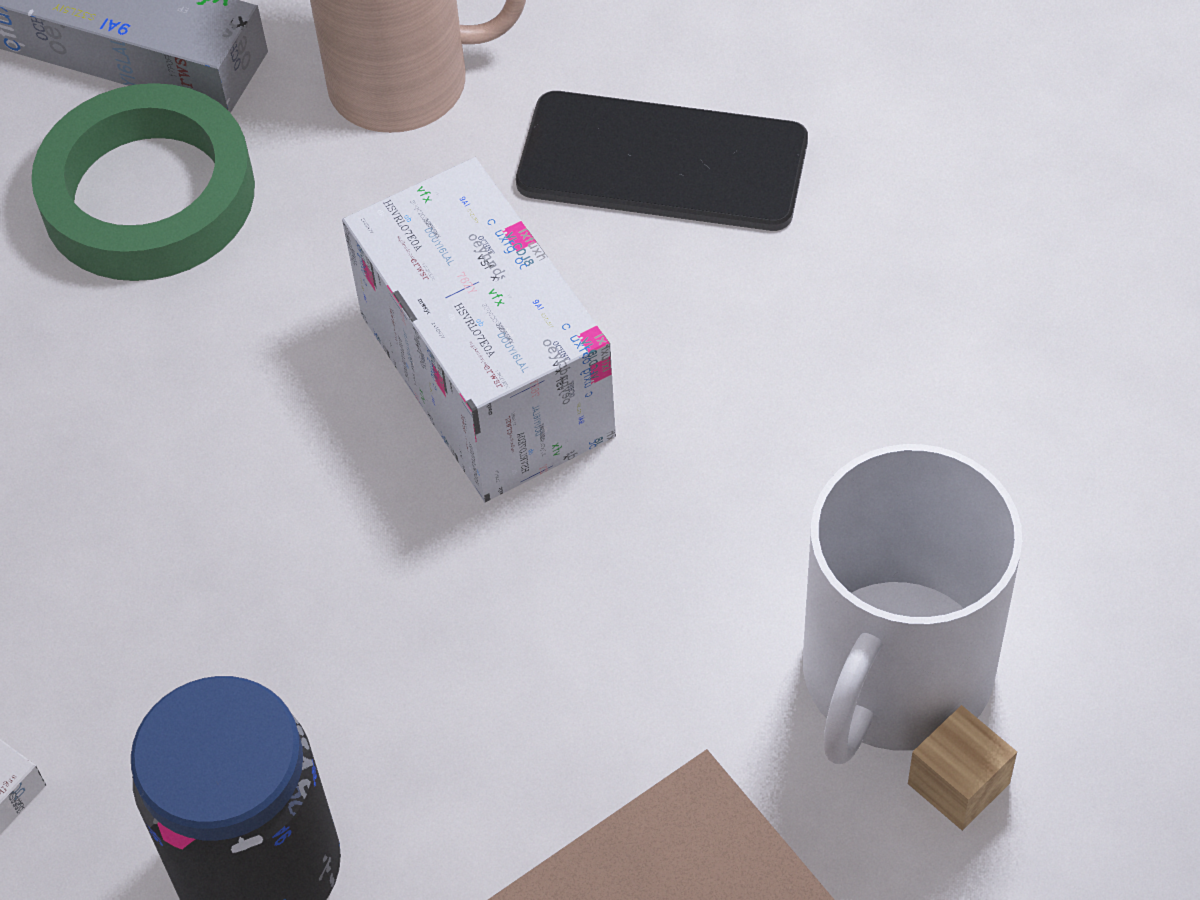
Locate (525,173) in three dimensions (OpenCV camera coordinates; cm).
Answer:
(-3.8, -14.0, 125.2)

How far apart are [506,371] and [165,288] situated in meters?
0.222

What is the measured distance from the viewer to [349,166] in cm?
126.9

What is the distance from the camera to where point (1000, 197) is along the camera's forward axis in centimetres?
124.2

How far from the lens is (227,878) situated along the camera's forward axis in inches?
38.61

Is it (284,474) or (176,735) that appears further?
(284,474)

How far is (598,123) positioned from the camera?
1.268 metres

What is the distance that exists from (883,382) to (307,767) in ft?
1.182

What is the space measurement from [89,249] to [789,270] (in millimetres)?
345

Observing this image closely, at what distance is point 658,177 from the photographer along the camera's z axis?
1.247 meters

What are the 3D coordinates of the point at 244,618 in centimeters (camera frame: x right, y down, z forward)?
(-16.2, 7.7, 112.7)

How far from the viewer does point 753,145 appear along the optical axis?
4.121 ft

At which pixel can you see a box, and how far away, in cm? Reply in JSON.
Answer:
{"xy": [482, 328], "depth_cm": 111.4}

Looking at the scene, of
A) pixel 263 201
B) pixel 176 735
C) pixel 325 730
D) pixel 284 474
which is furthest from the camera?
pixel 263 201

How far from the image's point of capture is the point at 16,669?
1117mm

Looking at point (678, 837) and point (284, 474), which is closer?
point (678, 837)

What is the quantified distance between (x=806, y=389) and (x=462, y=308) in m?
0.176

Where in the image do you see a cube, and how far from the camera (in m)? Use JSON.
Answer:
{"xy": [961, 767], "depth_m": 1.038}

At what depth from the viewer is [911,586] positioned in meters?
1.118
